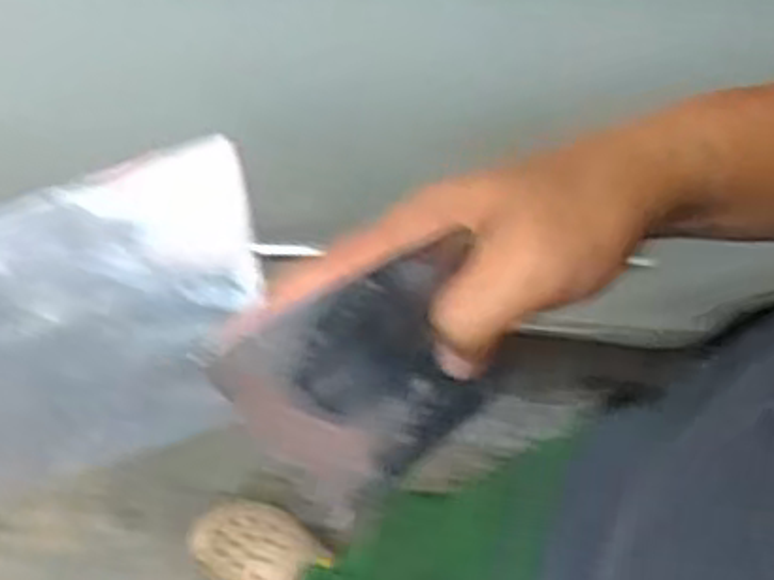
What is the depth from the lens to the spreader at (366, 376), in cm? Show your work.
Edges: (212, 374), (466, 247)
Actual size parallel to the image plane ≈ 10.3 cm
Apparent size = √((466 - 212)² + (374 - 247)²) = 284 px
Focal length ≈ 1090 px
Distance = focal length · actual size / apparent size = 1090 · 10.3 / 284 = 39.5 cm
